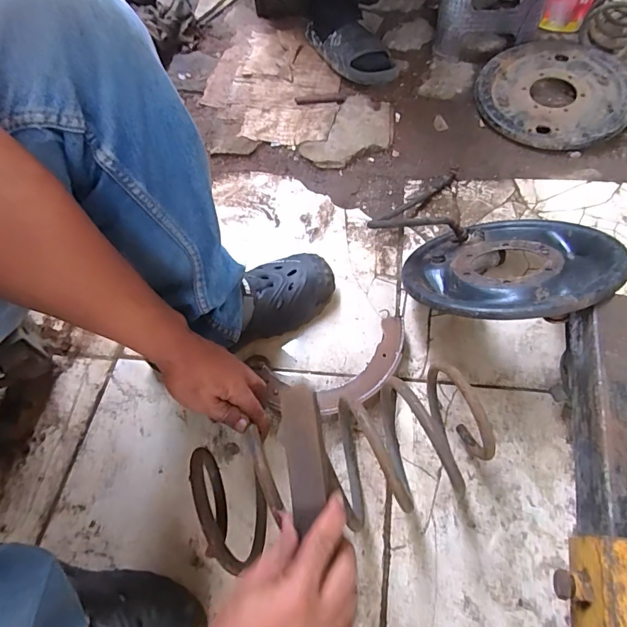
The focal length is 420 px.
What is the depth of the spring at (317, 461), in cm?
46.1
